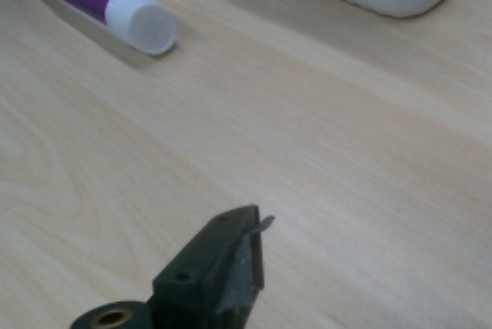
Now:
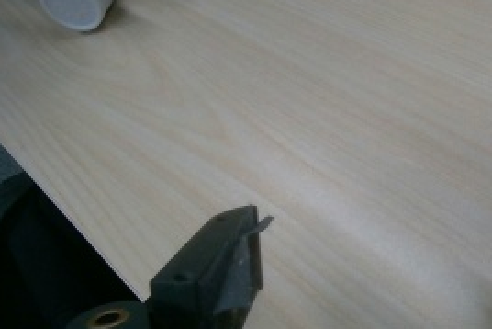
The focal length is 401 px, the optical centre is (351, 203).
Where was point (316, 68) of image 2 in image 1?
[245, 193]
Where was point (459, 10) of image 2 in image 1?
[397, 127]
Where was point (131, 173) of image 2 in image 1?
[34, 318]
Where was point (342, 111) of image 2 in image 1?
[267, 247]
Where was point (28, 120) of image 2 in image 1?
out of view
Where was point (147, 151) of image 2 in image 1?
[56, 290]
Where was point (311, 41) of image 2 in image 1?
[243, 159]
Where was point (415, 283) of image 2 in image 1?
out of view
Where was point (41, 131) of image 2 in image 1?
out of view
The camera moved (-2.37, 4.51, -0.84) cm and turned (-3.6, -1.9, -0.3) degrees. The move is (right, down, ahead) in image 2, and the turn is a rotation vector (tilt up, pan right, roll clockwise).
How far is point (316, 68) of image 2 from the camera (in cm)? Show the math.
Same point in image 1: (245, 193)
Lens distortion: small
Without the rotation = (245, 193) rotated by (3.6, 1.9, 0.3) degrees = (259, 167)
Shift in y = 167 - 68 = 99 px
Pixels from centre = 167 - 203 = -36 px
Depth = (focal length * move down - pixels from centre * move ahead) / shift = (401 * 4.51 - (-36) * (-0.84)) / 99 = (1808.51 - 30.24) / 99 = 1778.27 / 99 = 18.0 cm
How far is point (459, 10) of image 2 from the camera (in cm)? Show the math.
Same point in image 1: (397, 127)
Lens distortion: small
Without the rotation = (397, 127) rotated by (3.6, 1.9, 0.3) degrees = (412, 100)
Shift in y = 100 - 10 = 90 px
Pixels from centre = 100 - 203 = -103 px
Depth = (focal length * move down - pixels from centre * move ahead) / shift = (401 * 4.51 - (-103) * (-0.84)) / 90 = (1808.51 - 86.52) / 90 = 1721.99 / 90 = 19.1 cm
